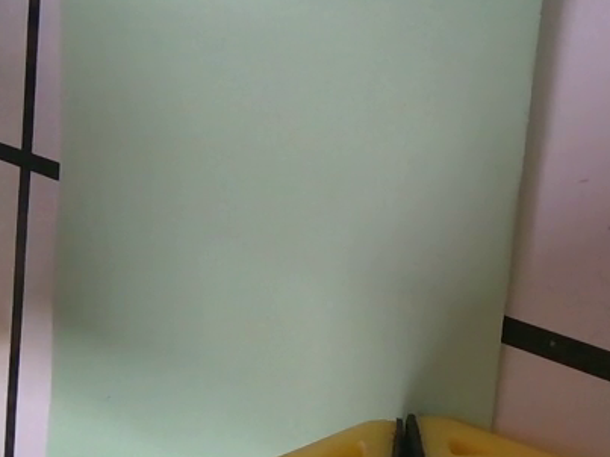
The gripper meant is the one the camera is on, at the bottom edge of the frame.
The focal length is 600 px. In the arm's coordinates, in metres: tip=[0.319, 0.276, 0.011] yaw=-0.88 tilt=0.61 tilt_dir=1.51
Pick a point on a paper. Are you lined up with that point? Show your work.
Paper: at (291, 132)
Where the gripper would land, going straight down: (412, 446)
Offset right in the image ≈ -0.020 m
Offset up in the image ≈ 0.050 m
Image right, in the arm's axes = (cos(yaw), sin(yaw)) = (cos(-0.88), sin(-0.88)) = (0.637, -0.771)
Image up, in the arm's axes = (-sin(yaw), cos(yaw)) = (0.771, 0.637)
Move = offset right * image right + offset up * image up = -0.020 * (0.637, -0.771) + 0.050 * (0.771, 0.637) = (0.026, 0.047) m
Goal = tip + move = (0.319, 0.276) + (0.026, 0.047) = (0.345, 0.323) m
Length of the move = sqrt(0.026^2 + 0.047^2) = 0.054 m
Lined up (within 0.02 m)? 0.054 >= 0.02, so no
